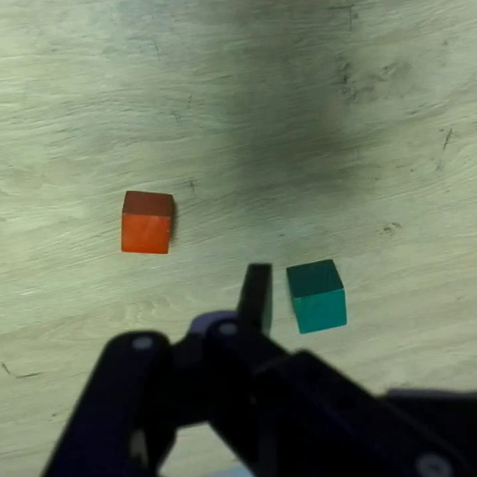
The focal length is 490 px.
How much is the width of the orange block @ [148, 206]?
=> 4.0 centimeters.
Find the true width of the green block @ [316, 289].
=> 5.2 centimeters.
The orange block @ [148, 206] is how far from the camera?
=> 41.4 centimeters.
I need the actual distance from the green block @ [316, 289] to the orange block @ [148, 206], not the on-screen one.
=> 17.3 centimeters.
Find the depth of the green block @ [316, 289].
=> 47.0 centimeters.
